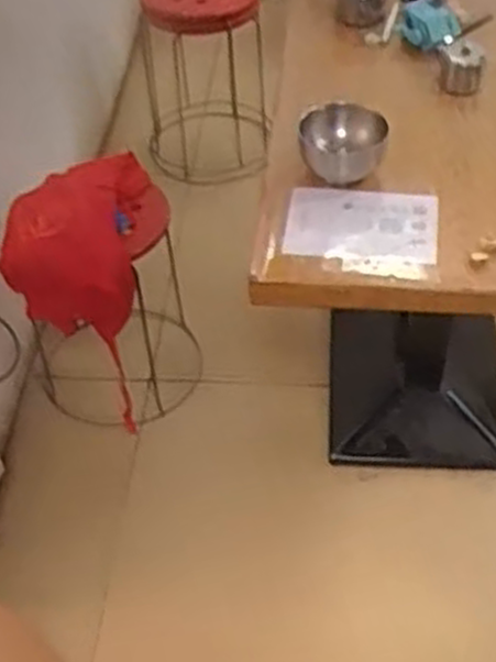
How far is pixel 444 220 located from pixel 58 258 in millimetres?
729

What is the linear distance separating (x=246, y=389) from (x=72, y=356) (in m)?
0.38

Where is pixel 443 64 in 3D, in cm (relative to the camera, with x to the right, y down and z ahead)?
(30.5, -40.9, 142.1)

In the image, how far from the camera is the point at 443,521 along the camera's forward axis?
172.5 centimetres

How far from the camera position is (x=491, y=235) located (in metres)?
1.19

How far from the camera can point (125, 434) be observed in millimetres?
1875

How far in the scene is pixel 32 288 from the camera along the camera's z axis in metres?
1.66

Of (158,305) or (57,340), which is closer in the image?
(57,340)

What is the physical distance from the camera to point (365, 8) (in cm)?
154.7

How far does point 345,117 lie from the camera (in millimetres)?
1292

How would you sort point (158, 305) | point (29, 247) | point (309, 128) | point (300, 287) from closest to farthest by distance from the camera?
point (300, 287)
point (309, 128)
point (29, 247)
point (158, 305)

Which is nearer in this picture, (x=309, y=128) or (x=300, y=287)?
(x=300, y=287)

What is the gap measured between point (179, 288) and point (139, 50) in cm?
64.8

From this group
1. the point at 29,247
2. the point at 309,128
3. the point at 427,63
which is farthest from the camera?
the point at 29,247

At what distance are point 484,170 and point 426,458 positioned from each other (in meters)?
0.68

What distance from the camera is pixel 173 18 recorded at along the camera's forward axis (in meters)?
2.24

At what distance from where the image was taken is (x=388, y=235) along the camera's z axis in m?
1.20

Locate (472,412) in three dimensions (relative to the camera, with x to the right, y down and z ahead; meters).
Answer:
(0.468, 0.170, 1.813)

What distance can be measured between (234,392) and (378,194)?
79.8 centimetres

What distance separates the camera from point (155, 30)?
89.94 inches

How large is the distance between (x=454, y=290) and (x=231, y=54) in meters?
1.38

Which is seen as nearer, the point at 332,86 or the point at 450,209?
the point at 450,209

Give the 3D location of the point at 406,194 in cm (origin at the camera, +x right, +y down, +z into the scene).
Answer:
(22.3, -19.0, 126.5)
